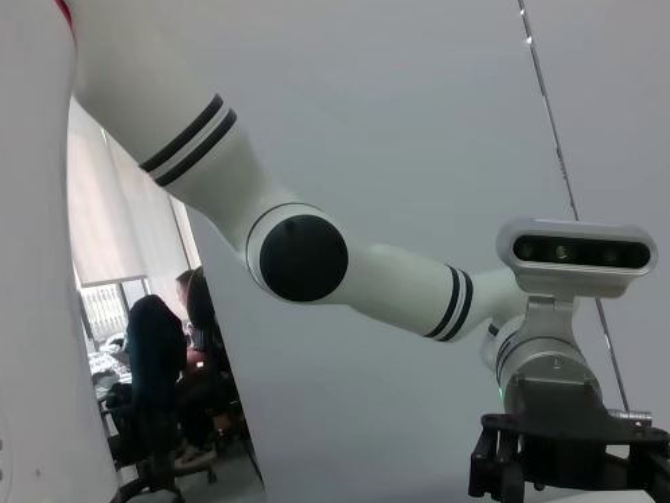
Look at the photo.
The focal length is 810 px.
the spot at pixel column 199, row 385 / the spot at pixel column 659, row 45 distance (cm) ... 422.2
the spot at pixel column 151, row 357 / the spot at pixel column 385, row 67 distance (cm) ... 392.5
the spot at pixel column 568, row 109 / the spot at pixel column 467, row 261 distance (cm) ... 18.6
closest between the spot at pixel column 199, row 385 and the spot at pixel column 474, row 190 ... spot at pixel column 474, row 190
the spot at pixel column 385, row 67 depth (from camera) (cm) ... 84.9
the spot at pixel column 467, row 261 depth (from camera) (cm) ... 85.7
